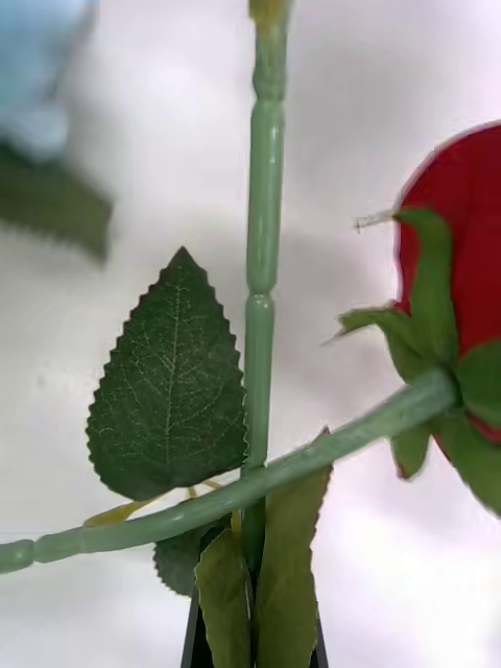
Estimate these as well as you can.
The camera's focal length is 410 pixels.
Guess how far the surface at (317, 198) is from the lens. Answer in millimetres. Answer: 153 millimetres.
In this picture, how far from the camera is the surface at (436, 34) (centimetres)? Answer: I'd say 15.3 centimetres.
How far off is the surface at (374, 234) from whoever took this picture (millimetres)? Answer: The depth is 156 millimetres.
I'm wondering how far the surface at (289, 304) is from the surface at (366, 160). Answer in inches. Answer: roughly 2.4 inches
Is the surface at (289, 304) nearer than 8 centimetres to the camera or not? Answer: no
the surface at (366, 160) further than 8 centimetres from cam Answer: yes
